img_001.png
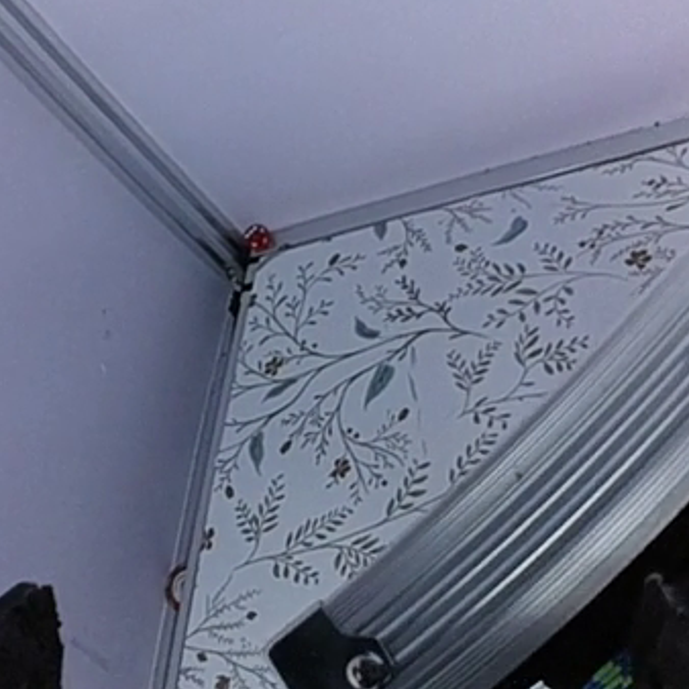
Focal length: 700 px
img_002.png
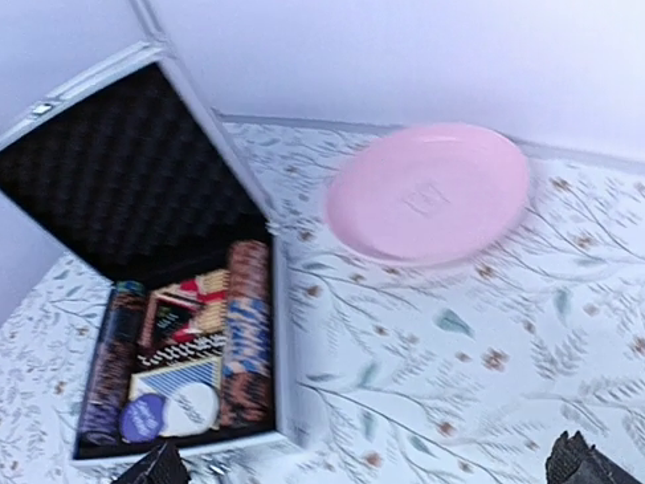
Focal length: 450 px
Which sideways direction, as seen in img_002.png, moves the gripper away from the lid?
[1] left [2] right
[2]

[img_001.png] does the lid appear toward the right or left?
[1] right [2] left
[1]

